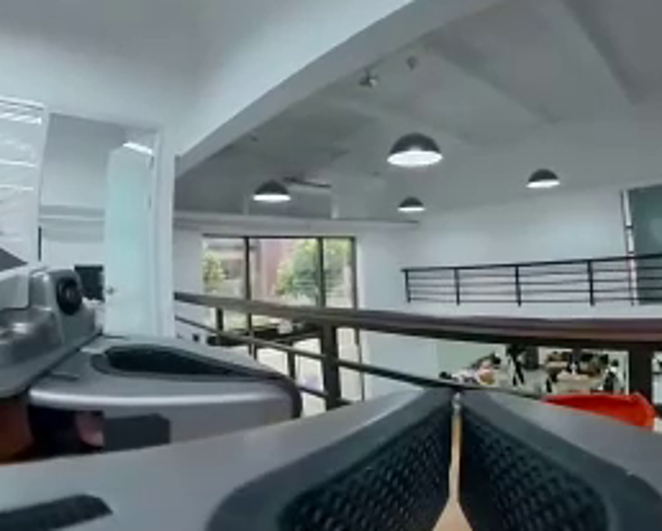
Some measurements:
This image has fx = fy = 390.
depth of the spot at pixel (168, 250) 3.43 meters
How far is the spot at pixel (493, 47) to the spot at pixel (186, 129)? 3.36 meters
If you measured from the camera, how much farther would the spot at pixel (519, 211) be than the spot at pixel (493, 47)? 3.11 meters
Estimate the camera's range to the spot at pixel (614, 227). 5.47 meters
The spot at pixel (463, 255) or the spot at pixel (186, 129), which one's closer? the spot at pixel (186, 129)
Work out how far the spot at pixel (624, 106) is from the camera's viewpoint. 4.64 meters
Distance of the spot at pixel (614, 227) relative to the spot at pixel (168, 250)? 6.60 meters
